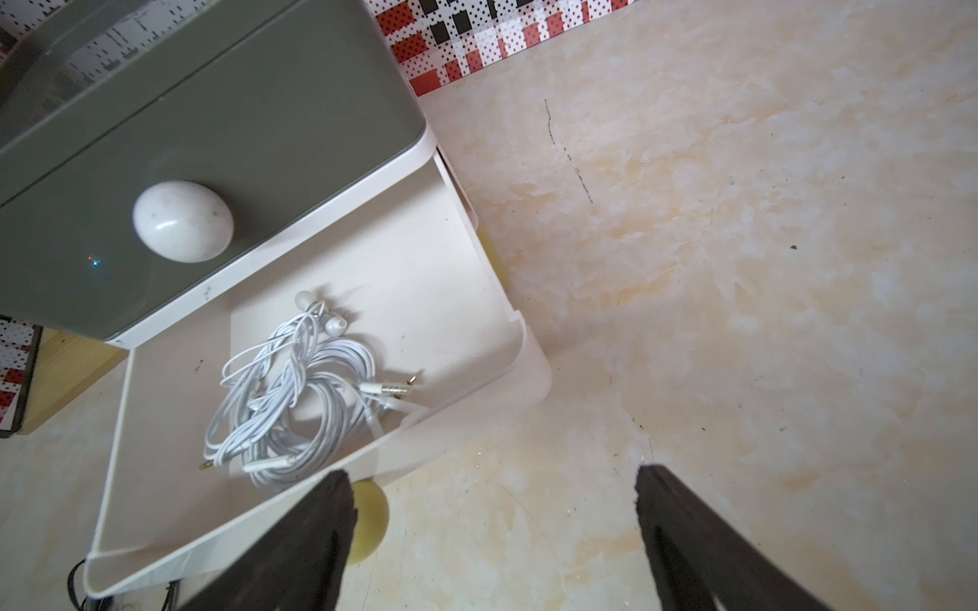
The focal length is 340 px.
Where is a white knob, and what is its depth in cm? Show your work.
Pixel: (182, 219)
Opposite edges: (183, 181), (183, 262)
Apparent size = 262 − 181 = 81 px
Real size ≈ 3.0 cm
Depth = focal length × real size ÷ apparent size = 340 × 3.0 ÷ 81 = 12.6 cm
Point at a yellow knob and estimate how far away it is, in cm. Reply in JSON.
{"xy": [370, 518], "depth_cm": 13.7}
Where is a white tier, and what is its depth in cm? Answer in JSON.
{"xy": [460, 254], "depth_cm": 21.2}
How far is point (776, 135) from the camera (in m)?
0.267
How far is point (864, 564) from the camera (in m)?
0.163
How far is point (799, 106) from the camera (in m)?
0.272
